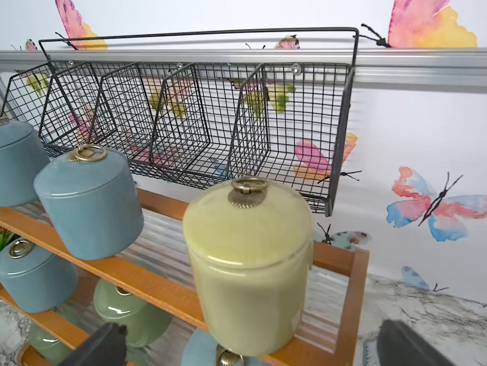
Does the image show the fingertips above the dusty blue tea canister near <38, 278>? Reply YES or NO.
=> NO.
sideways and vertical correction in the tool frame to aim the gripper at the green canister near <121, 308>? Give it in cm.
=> The in-plane displacement from the gripper axis to the green canister near <121, 308> amounts to 13.3 cm to the left and 14.9 cm down.
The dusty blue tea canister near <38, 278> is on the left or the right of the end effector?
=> Confirmed: left.
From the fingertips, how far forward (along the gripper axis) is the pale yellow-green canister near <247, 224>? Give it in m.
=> Roughly 0.060 m.
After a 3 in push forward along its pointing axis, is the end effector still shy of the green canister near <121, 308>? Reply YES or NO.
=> YES
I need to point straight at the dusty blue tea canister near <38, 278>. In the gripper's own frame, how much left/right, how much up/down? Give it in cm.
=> Shift 26.4 cm to the left and 16.3 cm down.
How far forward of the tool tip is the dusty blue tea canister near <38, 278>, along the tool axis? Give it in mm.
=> 192 mm from the fingertips.
